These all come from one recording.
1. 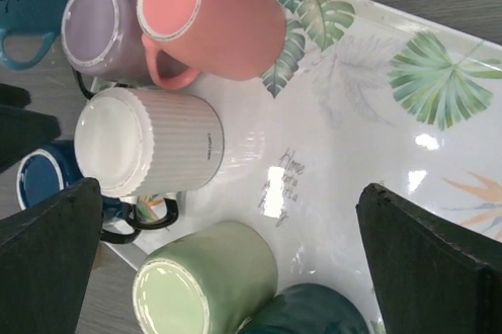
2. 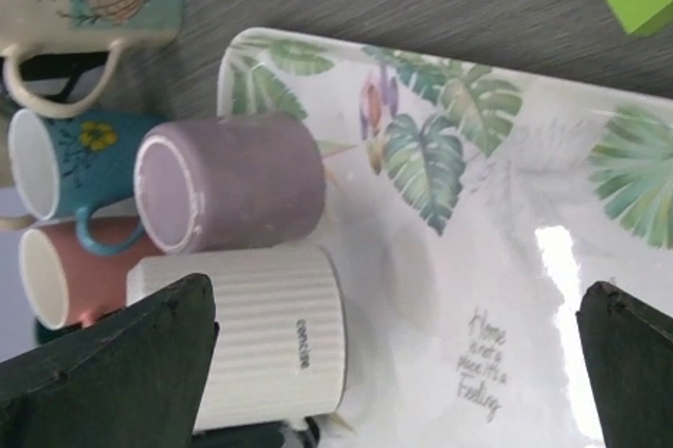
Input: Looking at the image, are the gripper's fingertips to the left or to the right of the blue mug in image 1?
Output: Right.
